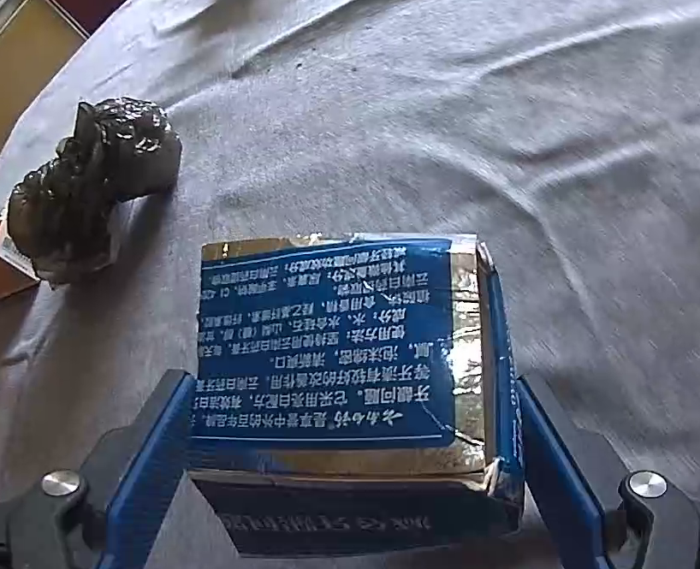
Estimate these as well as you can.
Question: I'd like the distance from the camera to the surface at (436, 399). Measure in cm.
Answer: approximately 9.4 cm

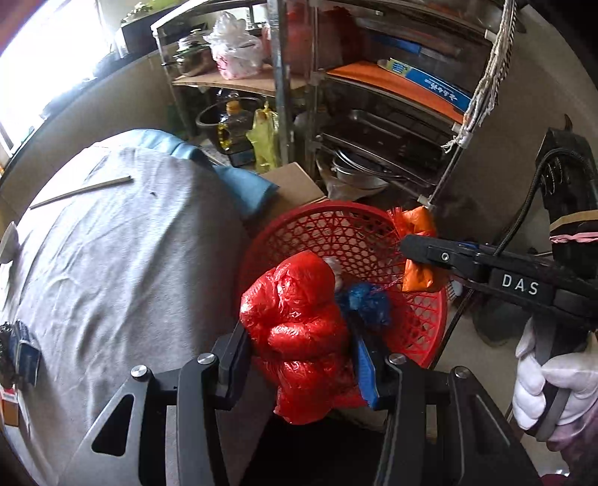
Question: I'd like the distance from the camera to the surface at (372, 103). Measure in cm.
Answer: approximately 66.6 cm

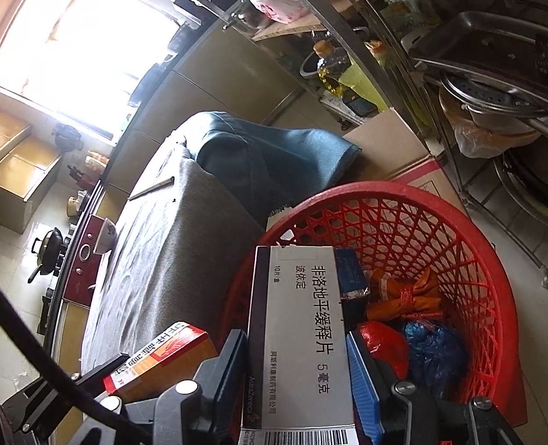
Question: I'd like the distance from the camera to the surface at (203, 296). Measure in cm.
Answer: approximately 24.0 cm

